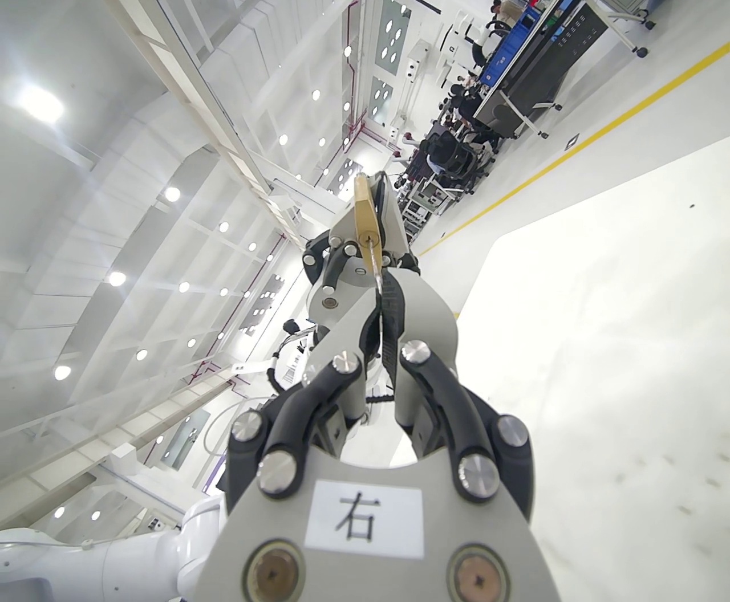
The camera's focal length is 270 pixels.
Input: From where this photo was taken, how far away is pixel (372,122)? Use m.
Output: 6.477 metres
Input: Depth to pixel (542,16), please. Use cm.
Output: 165.6 centimetres
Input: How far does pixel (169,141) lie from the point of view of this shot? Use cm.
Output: 297.6 centimetres
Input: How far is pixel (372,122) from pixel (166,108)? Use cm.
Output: 477.3 centimetres
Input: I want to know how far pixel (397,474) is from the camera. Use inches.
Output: 2.4 inches
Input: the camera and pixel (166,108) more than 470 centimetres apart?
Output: no
